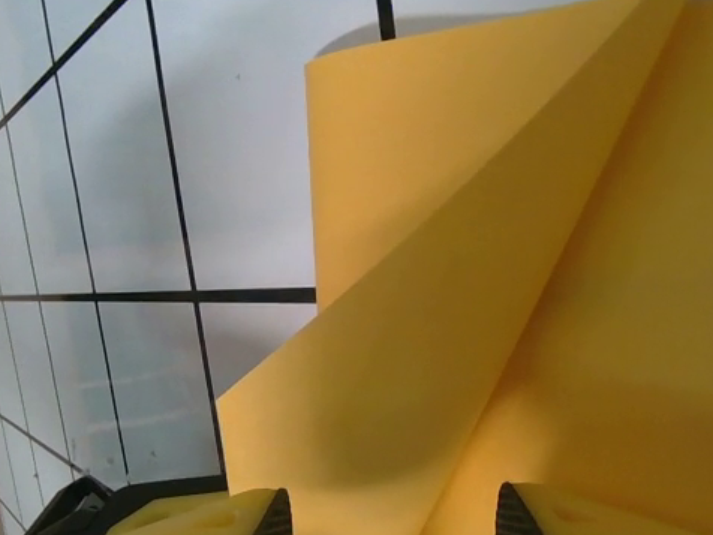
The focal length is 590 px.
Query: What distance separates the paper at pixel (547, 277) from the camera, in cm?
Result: 9.5 centimetres
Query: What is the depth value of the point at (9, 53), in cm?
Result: 31.3 centimetres
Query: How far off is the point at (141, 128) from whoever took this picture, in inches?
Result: 8.1 inches
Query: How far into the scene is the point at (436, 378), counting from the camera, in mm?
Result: 97 millimetres
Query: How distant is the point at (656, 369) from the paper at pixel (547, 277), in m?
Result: 0.022 metres
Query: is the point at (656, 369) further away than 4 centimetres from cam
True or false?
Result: true
